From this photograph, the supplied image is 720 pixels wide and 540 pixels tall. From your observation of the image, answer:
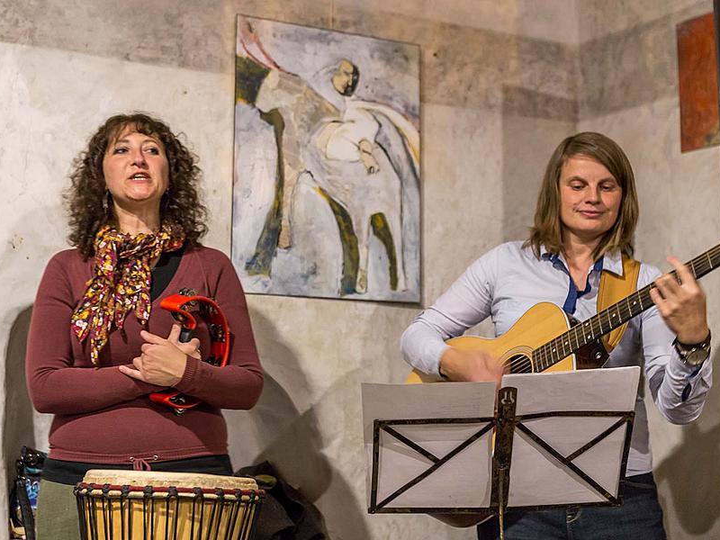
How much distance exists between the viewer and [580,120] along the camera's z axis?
185 inches

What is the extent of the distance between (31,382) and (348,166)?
1690 mm

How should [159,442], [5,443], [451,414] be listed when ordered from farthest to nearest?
[5,443], [159,442], [451,414]

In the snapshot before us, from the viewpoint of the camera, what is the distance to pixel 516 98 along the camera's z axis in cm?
457

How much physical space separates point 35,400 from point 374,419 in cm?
105

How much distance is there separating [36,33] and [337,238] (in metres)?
1.33

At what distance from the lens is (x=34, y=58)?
3.66 m

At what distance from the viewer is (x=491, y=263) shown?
3117 mm

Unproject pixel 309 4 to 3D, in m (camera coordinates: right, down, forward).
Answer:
(-0.20, -1.06, 4.16)

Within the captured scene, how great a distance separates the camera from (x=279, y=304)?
13.0 feet

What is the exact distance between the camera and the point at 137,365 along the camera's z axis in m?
2.80

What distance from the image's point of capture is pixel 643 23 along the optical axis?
4.38 meters

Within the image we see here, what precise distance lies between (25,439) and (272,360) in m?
0.92

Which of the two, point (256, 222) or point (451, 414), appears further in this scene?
point (256, 222)

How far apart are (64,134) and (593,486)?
7.41ft

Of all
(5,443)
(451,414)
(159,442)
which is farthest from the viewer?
(5,443)

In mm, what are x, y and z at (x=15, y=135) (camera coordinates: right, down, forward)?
(-1191, -466, 3603)

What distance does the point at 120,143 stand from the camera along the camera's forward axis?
125 inches

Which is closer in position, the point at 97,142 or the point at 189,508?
the point at 189,508

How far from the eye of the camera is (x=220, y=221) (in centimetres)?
390

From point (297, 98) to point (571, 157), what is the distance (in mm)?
1392

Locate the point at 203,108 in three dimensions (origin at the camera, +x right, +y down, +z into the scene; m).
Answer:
(-0.59, -0.61, 3.92)

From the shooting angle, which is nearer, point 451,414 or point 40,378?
point 451,414
